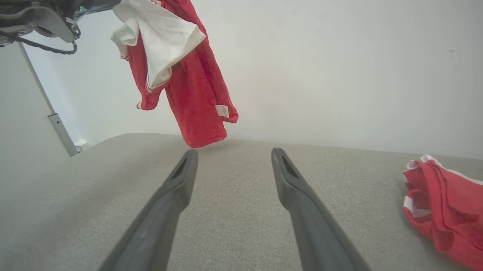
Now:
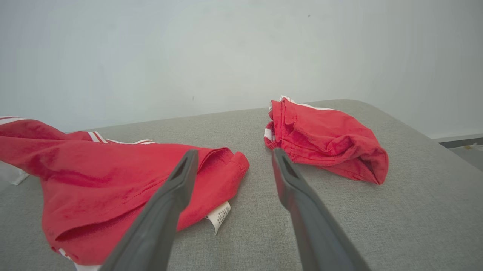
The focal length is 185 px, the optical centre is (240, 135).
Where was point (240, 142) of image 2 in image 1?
[366, 203]
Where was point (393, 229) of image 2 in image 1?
out of view
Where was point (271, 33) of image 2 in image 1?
[395, 65]
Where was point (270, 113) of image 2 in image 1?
[411, 176]
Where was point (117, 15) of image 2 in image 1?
[233, 34]
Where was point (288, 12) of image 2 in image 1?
[423, 43]
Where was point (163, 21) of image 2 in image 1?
[275, 43]
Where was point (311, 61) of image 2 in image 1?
[441, 103]
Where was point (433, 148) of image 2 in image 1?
out of view
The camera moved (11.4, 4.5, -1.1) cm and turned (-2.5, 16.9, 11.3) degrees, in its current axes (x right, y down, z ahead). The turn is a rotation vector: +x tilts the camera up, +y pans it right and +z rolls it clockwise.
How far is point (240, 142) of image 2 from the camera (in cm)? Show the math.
Match in image 1: (366, 203)
Lens distortion: small
Corrected for the turn = (366, 203) rotated by (2.5, -16.9, -11.3) degrees = (305, 168)
Shift in x = 305 - 240 = 65 px
Pixels from centre = 305 - 240 = 65 px
Depth = (focal length · move right - pixels from centre · move ahead) / shift = (185 · 11.4 - 65 · (-1.1)) / 65 = (2109 - (-71.5)) / 65 = 2180.5 / 65 = 33.5 cm
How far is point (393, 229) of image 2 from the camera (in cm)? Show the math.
Match in image 1: out of view, so can't triangulate
Depth ≈ 18.6 cm
